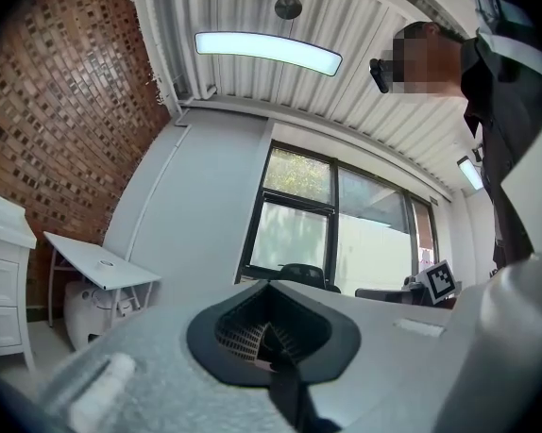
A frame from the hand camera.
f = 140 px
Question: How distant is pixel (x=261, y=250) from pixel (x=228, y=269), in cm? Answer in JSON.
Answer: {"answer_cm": 46}

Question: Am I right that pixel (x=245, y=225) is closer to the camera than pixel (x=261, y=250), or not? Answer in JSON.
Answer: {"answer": true}

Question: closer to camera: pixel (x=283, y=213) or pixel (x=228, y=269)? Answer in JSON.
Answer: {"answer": "pixel (x=228, y=269)"}

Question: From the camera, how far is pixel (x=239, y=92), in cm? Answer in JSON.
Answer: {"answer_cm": 142}

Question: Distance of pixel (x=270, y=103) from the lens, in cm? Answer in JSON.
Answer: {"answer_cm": 152}

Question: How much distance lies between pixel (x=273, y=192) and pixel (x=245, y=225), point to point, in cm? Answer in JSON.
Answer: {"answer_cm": 58}

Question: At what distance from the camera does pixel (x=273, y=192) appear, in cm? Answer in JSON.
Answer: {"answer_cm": 154}

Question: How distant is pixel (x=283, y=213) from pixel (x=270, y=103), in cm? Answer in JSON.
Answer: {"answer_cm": 143}

